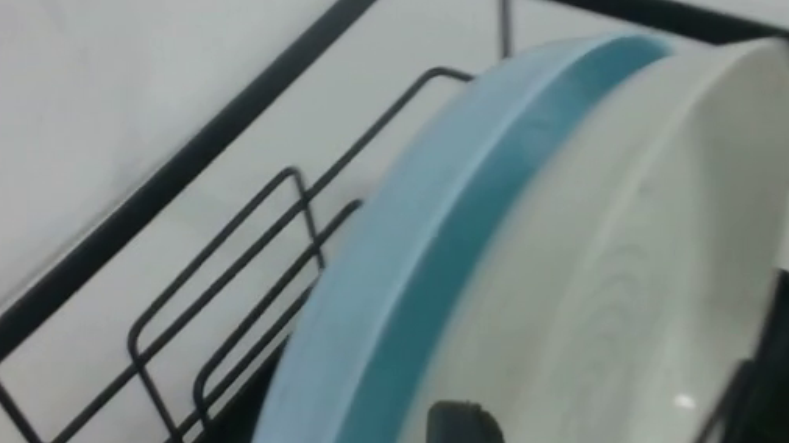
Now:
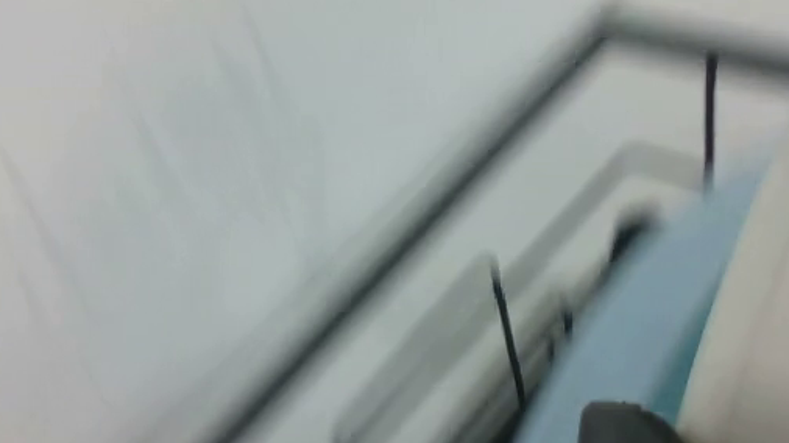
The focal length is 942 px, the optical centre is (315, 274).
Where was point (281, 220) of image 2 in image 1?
[83, 113]
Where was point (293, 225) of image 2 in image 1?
[97, 118]
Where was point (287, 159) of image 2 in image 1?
[88, 47]
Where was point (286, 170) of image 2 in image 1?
[87, 59]
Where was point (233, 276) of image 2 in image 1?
[30, 171]
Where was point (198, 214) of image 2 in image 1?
out of view
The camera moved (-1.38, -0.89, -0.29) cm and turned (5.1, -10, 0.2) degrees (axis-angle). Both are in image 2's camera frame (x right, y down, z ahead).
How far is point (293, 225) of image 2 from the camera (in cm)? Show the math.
Match in image 1: (97, 118)
Lens distortion: small
Without the rotation = (97, 118) rotated by (-5.1, 10, -0.2) degrees = (266, 206)
Shift in x = 266 - 293 = -27 px
Pixels from centre = 266 - 315 = -49 px
Depth = (focal length * move right - pixels from centre * move ahead) / shift = (942 * (-1.38) - (-49) * (-0.29)) / (-27) = (-1299.96 - 14.21) / (-27) = -1314.17 / (-27) = 48.7 cm
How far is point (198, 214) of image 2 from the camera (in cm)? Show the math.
Match in image 1: out of view, so can't triangulate
Estimated depth ≈ 44.5 cm
